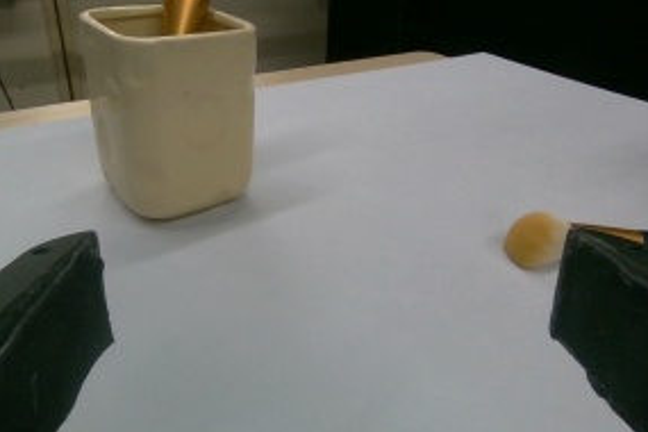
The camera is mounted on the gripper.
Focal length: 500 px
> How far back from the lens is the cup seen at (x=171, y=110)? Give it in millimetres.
259 millimetres
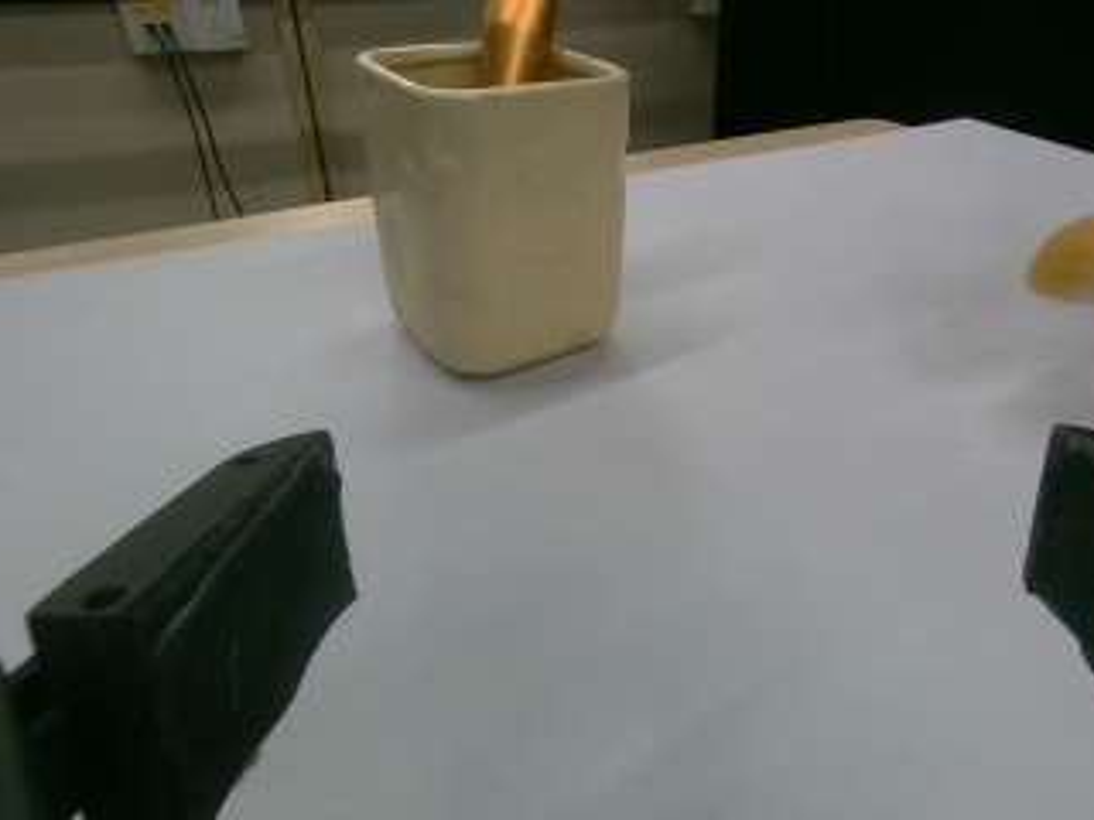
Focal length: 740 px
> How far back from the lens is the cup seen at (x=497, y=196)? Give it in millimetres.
249 millimetres
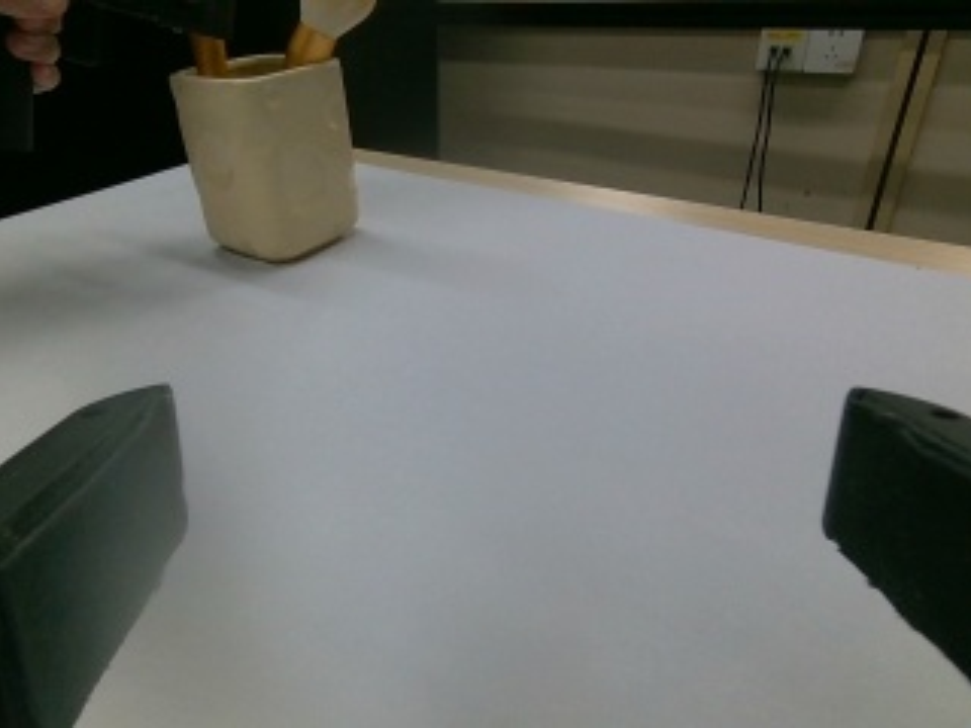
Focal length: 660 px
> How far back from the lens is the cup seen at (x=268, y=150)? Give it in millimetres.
368 millimetres
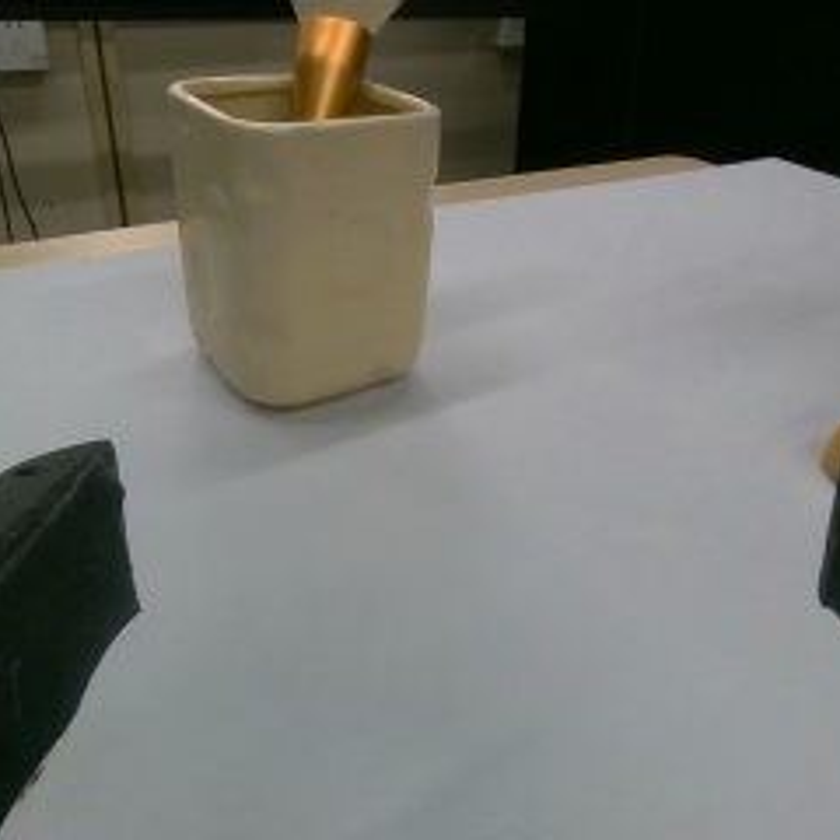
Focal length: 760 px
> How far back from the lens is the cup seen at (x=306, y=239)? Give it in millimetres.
257 millimetres
